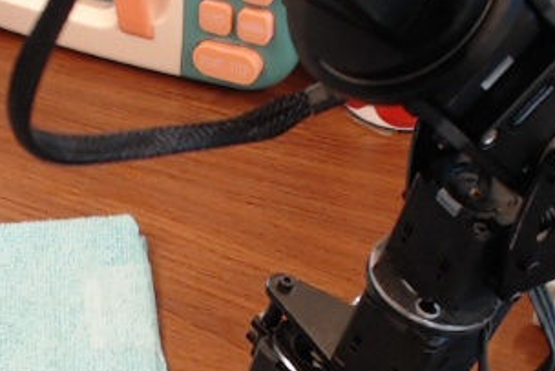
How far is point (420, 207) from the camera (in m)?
0.305
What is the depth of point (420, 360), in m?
0.326
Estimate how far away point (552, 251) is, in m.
0.300
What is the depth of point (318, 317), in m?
0.368
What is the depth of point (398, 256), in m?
0.318
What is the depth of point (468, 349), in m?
0.349
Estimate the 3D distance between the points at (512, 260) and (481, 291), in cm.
2.5
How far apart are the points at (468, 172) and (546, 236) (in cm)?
2.8
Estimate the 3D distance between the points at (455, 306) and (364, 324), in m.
0.034
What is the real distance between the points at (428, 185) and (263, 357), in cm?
9.9
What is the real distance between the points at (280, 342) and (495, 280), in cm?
9.5
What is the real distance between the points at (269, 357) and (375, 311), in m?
0.054
